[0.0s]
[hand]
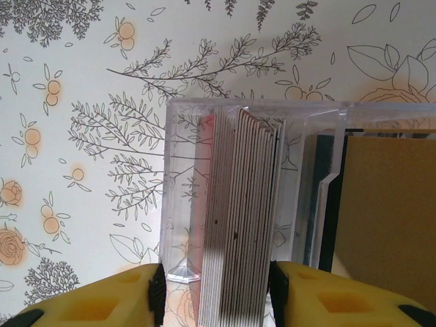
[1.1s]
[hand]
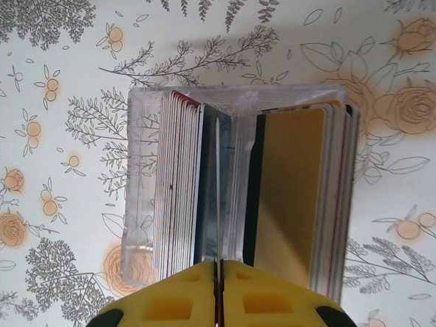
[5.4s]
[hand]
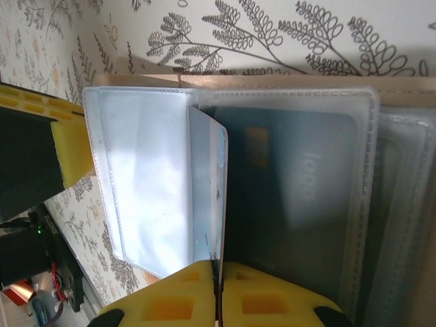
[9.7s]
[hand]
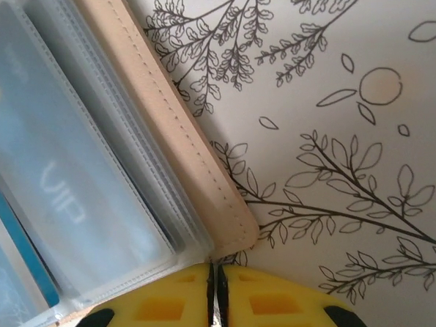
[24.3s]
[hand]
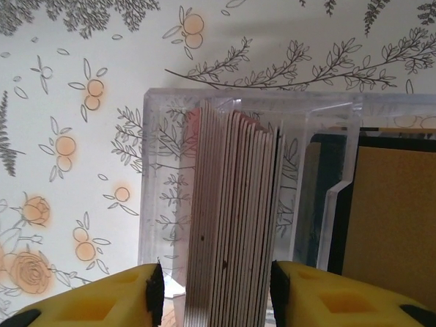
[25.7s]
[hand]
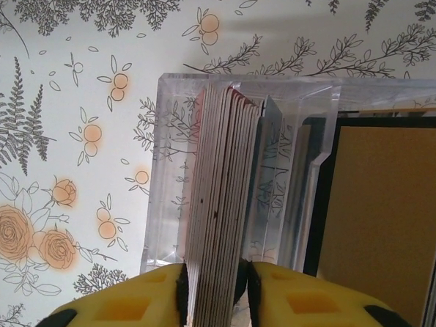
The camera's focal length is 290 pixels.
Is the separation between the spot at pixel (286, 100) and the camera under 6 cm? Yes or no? No.
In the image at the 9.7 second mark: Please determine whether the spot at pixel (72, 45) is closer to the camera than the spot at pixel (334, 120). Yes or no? No.
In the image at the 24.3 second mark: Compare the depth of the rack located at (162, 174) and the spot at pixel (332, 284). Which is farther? rack located at (162, 174)
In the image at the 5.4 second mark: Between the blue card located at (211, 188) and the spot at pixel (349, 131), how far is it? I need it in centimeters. 4.6
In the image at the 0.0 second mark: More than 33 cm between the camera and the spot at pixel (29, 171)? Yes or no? No.
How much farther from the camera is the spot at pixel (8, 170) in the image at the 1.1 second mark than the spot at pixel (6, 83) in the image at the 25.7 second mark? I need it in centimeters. 3.0
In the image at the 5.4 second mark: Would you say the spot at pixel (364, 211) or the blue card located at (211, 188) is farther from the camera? blue card located at (211, 188)
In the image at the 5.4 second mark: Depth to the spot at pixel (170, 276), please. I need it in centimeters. 7.8
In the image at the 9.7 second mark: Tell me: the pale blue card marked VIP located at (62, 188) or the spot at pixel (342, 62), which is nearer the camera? spot at pixel (342, 62)
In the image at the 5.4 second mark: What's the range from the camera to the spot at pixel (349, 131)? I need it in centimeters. 6.4
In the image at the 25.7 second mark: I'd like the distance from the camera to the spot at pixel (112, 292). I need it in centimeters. 7.0
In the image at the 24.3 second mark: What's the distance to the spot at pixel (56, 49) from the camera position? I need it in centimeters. 15.5
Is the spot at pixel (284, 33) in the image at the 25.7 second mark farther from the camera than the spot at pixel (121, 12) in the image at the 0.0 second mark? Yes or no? No.
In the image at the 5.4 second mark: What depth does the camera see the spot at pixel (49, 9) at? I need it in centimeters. 22.5
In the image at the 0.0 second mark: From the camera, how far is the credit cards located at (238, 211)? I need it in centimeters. 9.2
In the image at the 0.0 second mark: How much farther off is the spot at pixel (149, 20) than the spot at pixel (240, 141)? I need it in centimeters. 7.3
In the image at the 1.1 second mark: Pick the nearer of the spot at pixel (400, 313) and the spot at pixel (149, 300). spot at pixel (149, 300)
